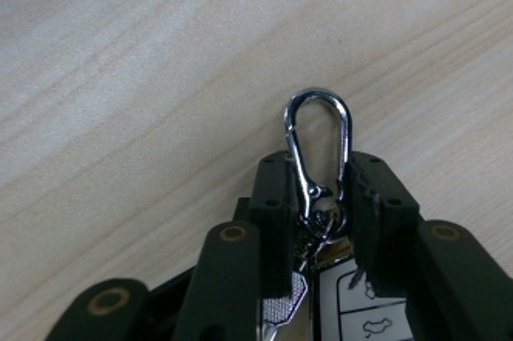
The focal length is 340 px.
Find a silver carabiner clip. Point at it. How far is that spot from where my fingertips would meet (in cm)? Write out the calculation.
Where the fingertips would meet: pixel (320, 178), depth ≈ 11.4 cm
Silver carabiner clip: pixel (315, 190), depth ≈ 9.0 cm
Ahead = object depth − fingertip depth = 9.0 − 11.4 = -2.4 cm
Right of the fingertips ≈ -0.3 cm
Down from the fingertips ≈ 0.2 cm
Straight-line distance = √(ahead² + right² + down²) = √((-2.4)² + (-0.3)² + 0.2²) = 2.4 cm
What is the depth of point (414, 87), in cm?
10.9
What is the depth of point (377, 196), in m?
0.07
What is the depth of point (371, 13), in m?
0.10
